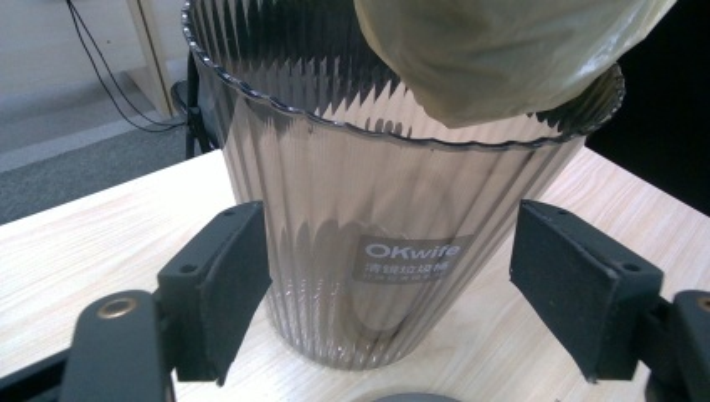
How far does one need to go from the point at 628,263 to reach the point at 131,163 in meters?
1.54

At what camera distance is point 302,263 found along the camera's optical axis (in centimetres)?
18.4

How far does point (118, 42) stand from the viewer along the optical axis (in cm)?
127.7

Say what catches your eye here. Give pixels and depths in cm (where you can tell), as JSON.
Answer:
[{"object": "bag", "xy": [503, 59]}, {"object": "bin", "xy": [377, 193], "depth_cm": 12.9}]

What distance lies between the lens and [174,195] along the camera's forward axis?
41.1 centimetres

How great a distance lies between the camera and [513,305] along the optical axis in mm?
366

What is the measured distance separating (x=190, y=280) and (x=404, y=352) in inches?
10.56

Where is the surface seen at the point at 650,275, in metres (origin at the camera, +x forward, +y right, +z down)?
(0.065, 0.053, 0.013)

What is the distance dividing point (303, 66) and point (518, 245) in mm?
197

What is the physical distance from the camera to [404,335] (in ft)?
0.83

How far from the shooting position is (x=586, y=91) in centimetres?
17.0

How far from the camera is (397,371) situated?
310 mm

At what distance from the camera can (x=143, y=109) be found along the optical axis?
5.026 feet

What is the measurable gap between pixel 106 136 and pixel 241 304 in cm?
165.3

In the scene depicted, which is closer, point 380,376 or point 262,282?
point 262,282

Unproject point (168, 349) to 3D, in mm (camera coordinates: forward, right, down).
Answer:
(66, -34, 27)

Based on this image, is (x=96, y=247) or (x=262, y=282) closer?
(x=262, y=282)

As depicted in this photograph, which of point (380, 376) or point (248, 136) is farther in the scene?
point (380, 376)
